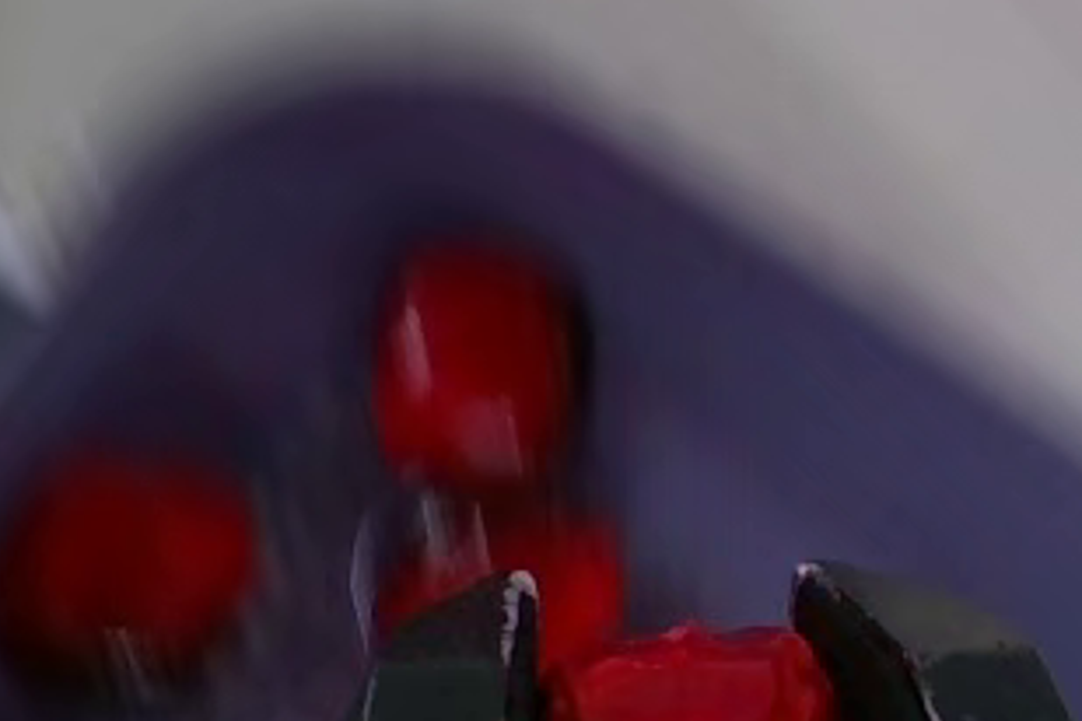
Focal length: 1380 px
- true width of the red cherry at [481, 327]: 0.031 metres
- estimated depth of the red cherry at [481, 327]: 0.207 metres
